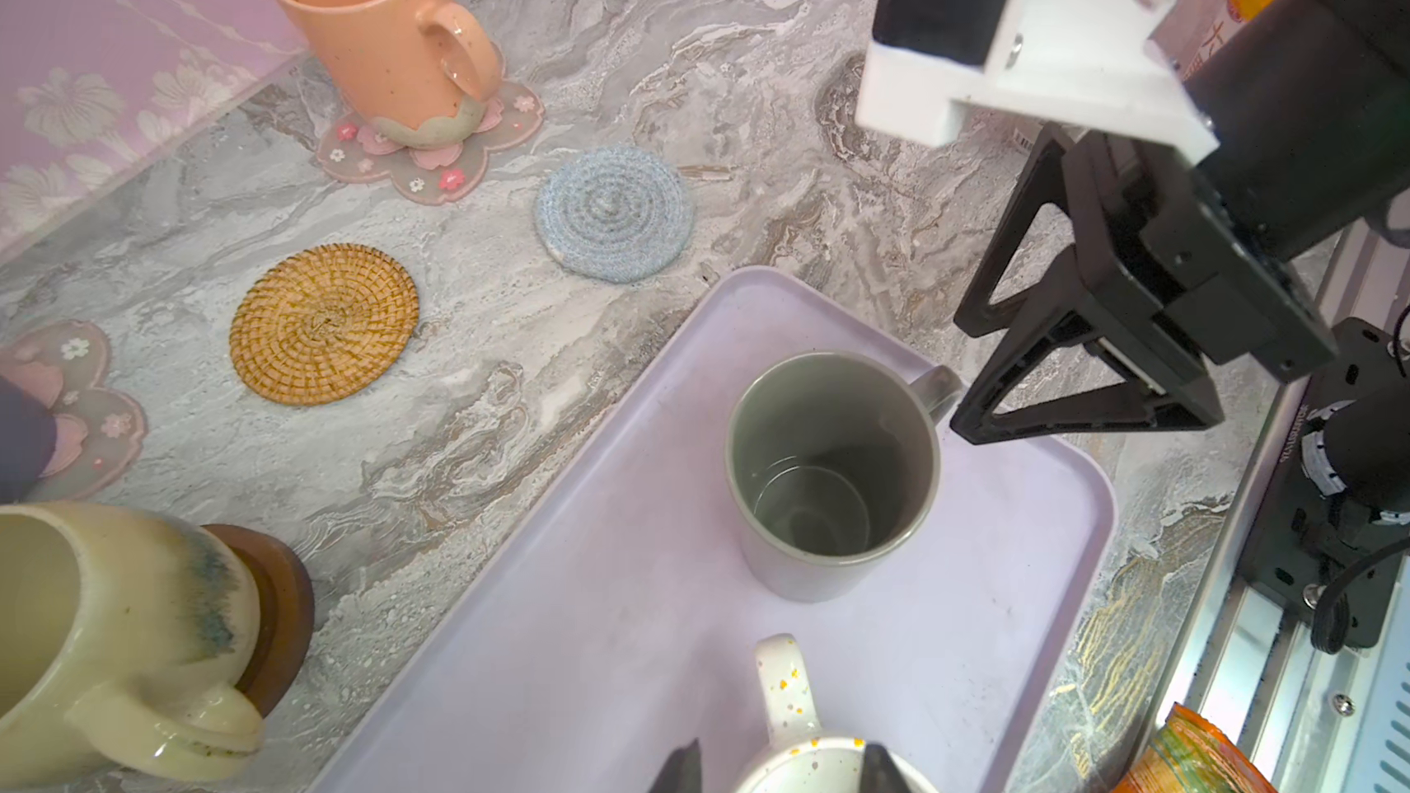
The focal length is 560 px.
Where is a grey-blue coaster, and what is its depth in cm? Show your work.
Location: (614, 210)
Endpoints: (543, 242), (685, 187)
Size in pixels = sqrt((685 - 543)**2 + (242 - 187)**2) = 152 px
Actual size ~ 10.1 cm
Distance from the camera = focal length * actual size / size in pixels = 560 * 10.1 / 152 = 37.2 cm
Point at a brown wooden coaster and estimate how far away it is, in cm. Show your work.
Location: (284, 584)
Endpoints: (253, 531), (285, 692)
Size in pixels = sqrt((285 - 253)**2 + (692 - 531)**2) = 164 px
Actual size ~ 8.1 cm
Distance from the camera = focal length * actual size / size in pixels = 560 * 8.1 / 164 = 27.7 cm
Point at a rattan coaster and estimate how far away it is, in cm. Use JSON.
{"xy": [328, 316], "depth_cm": 34.2}
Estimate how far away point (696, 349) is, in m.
0.347
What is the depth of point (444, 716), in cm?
27.2
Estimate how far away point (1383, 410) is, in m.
0.296
